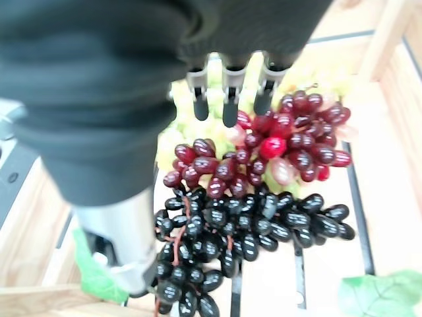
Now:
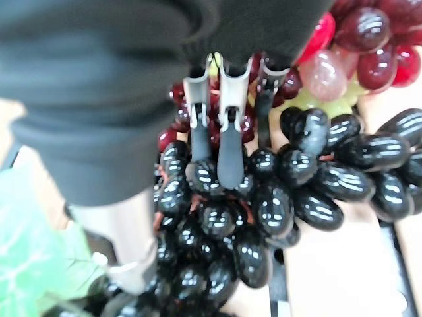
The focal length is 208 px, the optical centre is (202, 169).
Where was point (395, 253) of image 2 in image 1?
[301, 272]
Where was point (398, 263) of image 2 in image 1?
[302, 278]
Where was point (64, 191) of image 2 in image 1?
on the gripper
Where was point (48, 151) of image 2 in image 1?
on the gripper
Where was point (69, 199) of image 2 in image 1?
on the gripper
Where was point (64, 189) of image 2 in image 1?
on the gripper
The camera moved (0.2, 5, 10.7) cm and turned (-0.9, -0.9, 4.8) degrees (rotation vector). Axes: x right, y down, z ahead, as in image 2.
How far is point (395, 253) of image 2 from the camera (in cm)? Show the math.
In image 1: (301, 272)
Lens distortion: small
With the camera's turn undone = (301, 272) rotated by (0.9, 0.9, -4.8) degrees = (312, 260)
Shift in x = 312 - 395 = -83 px
Pixels from centre = 312 - 202 = 110 px
Depth = (focal length * move right - pixels from centre * move ahead) / shift = (208 * 0.2 - 110 * 10.7) / (-83) = (41.6 - 1177) / (-83) = -1135.4 / (-83) = 13.7 cm
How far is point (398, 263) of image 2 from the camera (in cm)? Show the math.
In image 1: (302, 278)
Lens distortion: small
With the camera's turn undone = (302, 278) rotated by (0.9, 0.9, -4.8) degrees = (314, 266)
Shift in x = 314 - 398 = -84 px
Pixels from centre = 314 - 202 = 112 px
Depth = (focal length * move right - pixels from centre * move ahead) / shift = (208 * 0.2 - 112 * 10.7) / (-84) = (41.6 - 1198.4) / (-84) = -1156.8 / (-84) = 13.8 cm
